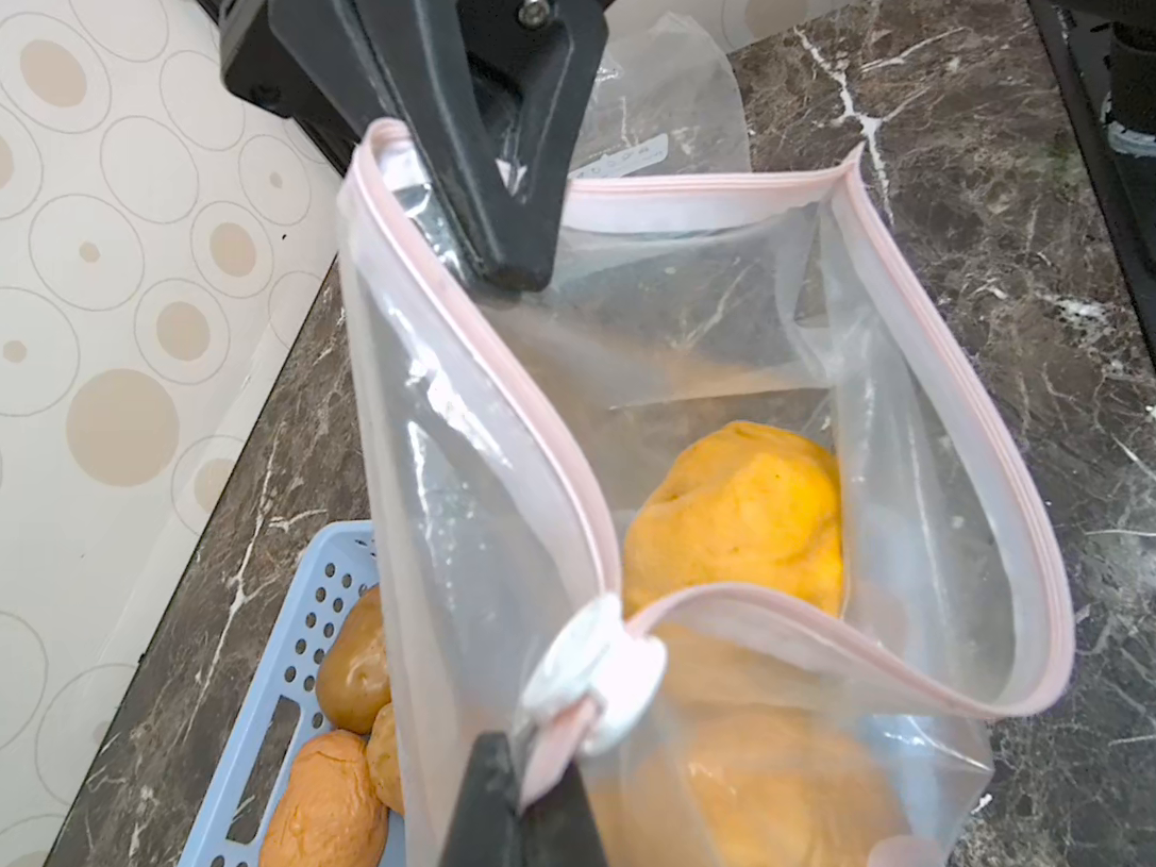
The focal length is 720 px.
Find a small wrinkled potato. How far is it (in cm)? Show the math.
Position in the image: (327, 831)
Endpoints: (271, 817), (378, 861)
Size in the image = sqrt((378 - 271)**2 + (861 - 817)**2) = 116 px
Real size ~ 5.9 cm
Distance = focal length * real size / size in the image = 720 * 5.9 / 116 = 36.6 cm
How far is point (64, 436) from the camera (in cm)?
63.5
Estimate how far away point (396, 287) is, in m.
0.10
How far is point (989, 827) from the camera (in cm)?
27.0
